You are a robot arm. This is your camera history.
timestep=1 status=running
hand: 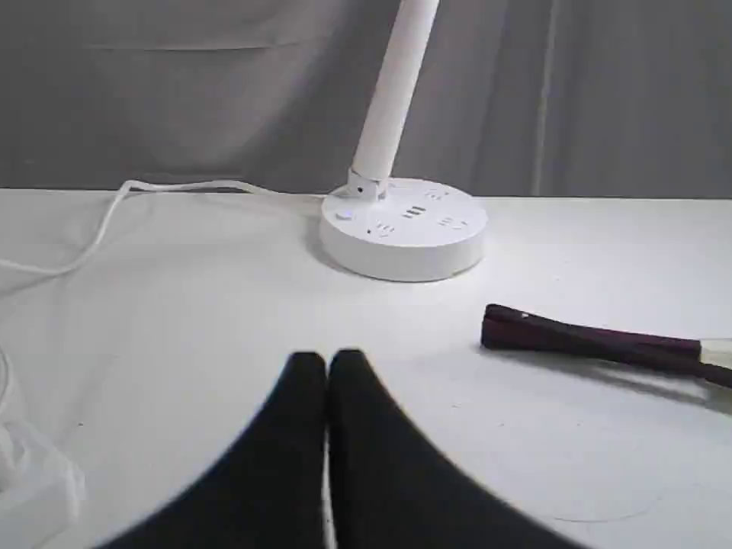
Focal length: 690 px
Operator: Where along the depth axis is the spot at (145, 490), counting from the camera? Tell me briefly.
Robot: It's roughly 36.2 centimetres from the lens.
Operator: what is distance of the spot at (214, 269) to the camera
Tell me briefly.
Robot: Roughly 56.6 centimetres.
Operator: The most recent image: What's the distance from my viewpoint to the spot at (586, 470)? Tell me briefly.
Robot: Its depth is about 39.0 centimetres.
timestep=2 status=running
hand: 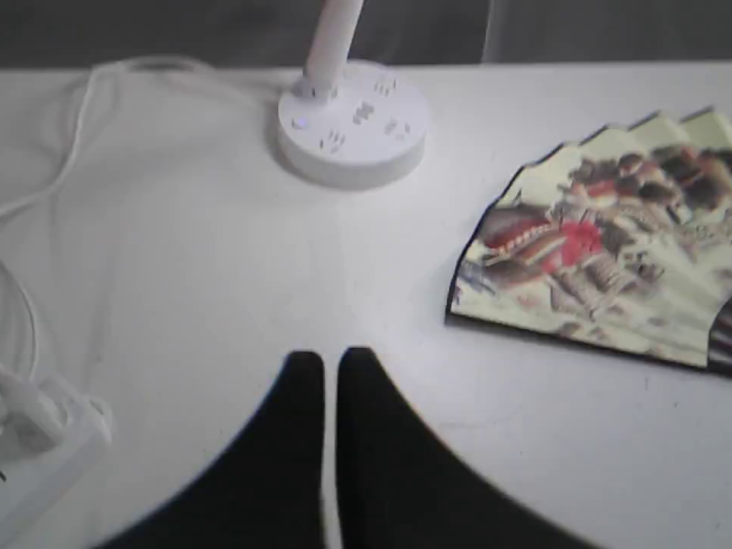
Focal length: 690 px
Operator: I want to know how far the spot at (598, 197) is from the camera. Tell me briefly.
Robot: It's 63.5 centimetres away.
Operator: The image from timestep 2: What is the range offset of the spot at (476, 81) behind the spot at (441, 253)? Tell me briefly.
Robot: Approximately 13.4 centimetres.
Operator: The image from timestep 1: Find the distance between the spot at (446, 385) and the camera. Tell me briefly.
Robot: Somewhere near 44.6 centimetres.
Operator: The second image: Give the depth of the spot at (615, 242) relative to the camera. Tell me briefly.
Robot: Close to 60.6 centimetres.
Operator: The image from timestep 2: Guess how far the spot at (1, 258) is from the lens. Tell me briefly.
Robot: It's roughly 56.9 centimetres from the lens.
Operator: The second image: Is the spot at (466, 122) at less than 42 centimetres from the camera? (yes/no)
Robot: no
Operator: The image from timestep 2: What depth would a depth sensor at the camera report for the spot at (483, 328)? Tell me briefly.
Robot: Roughly 55.5 centimetres.
